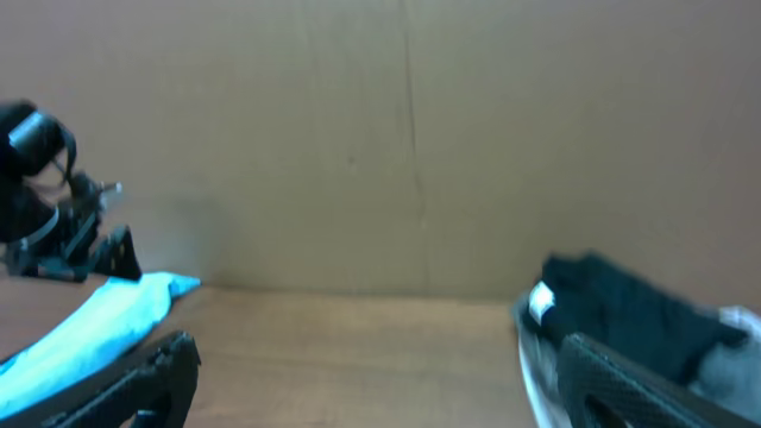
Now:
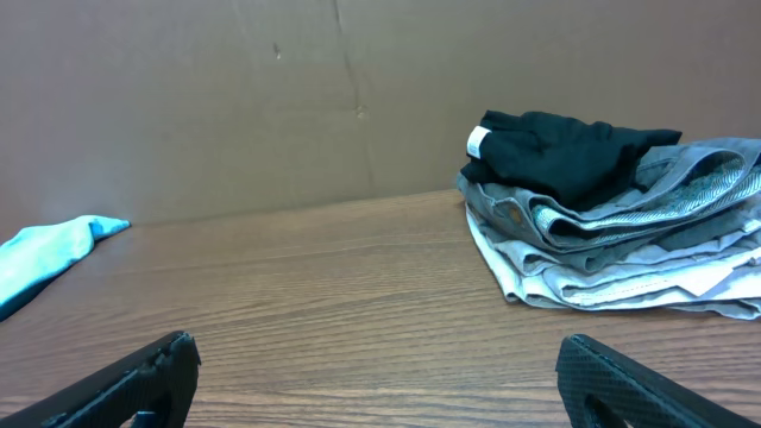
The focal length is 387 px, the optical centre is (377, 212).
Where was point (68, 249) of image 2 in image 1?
[150, 311]
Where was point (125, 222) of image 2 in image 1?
[197, 282]
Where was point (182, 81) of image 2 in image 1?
[262, 178]
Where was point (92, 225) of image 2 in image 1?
[170, 286]
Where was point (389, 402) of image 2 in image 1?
out of view
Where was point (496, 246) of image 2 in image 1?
[547, 411]
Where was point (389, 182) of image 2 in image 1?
[444, 285]
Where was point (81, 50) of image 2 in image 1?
[177, 143]
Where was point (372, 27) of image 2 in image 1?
[446, 154]
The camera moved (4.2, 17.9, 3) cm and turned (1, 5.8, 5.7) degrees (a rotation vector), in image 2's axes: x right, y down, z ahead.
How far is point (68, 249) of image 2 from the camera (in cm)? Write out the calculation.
Match in image 1: (150, 311)
Lens distortion: small
Without the rotation = (150, 311) rotated by (-1, -5.8, -5.7) degrees = (105, 351)
Parallax in y = 351 − 249 = 102 px
Pixels from centre = 351 − 212 = 139 px
Depth = (focal length × move down − pixels from centre × move ahead) / parallax = (387 × 17.9 − 139 × 3) / 102 = (6927.3 − 417) / 102 = 6510.3 / 102 = 63.8 cm
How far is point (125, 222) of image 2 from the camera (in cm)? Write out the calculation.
Match in image 1: (197, 282)
Lens distortion: small
Without the rotation = (197, 282) rotated by (-1, -5.8, -5.7) degrees = (155, 314)
Parallax in y = 314 − 222 = 92 px
Pixels from centre = 314 − 212 = 102 px
Depth = (focal length × move down − pixels from centre × move ahead) / parallax = (387 × 17.9 − 102 × 3) / 92 = (6927.3 − 306) / 92 = 6621.3 / 92 = 72.0 cm
